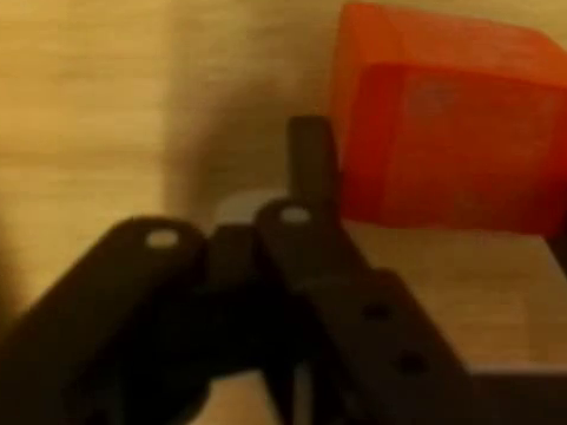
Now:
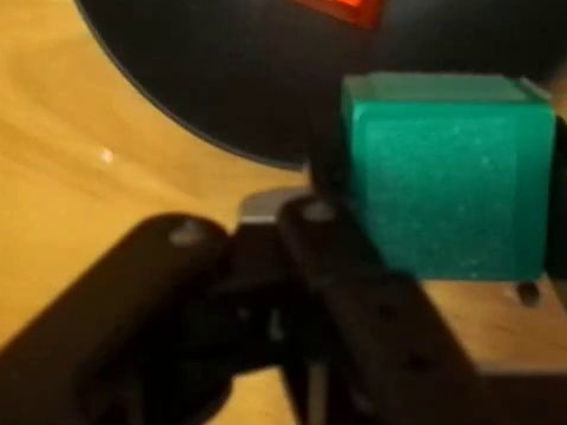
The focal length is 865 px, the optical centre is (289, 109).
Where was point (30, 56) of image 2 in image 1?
out of view
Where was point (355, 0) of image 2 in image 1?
out of view
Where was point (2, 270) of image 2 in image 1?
out of view
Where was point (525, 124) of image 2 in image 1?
moved
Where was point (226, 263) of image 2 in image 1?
on the gripper
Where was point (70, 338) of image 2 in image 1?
on the gripper
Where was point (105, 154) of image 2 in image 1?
out of view
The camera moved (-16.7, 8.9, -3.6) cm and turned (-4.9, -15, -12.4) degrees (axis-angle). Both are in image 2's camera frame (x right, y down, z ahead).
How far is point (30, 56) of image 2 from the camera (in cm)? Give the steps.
Same point in image 1: out of view, so can't triangulate
Depth ≈ 36.4 cm
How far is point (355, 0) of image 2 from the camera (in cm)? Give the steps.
Same point in image 1: out of view, so can't triangulate
Depth ≈ 26.3 cm
